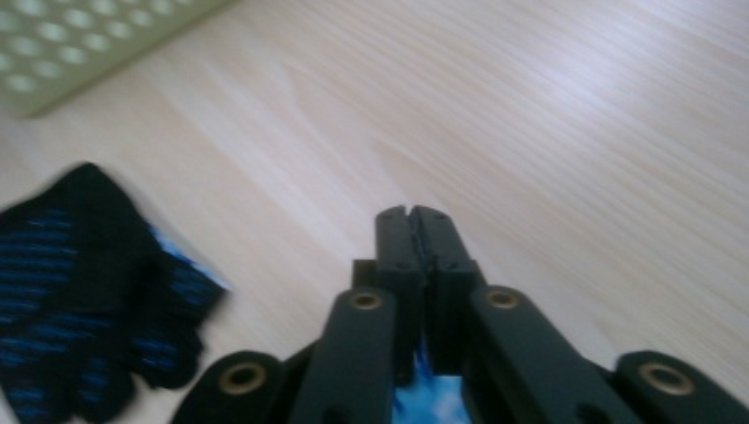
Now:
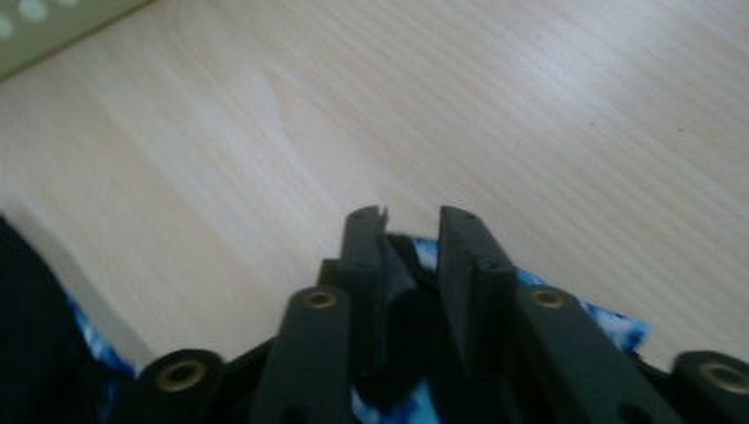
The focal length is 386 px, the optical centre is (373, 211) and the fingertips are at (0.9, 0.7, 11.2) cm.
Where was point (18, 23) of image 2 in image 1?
[112, 41]
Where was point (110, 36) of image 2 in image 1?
[169, 51]
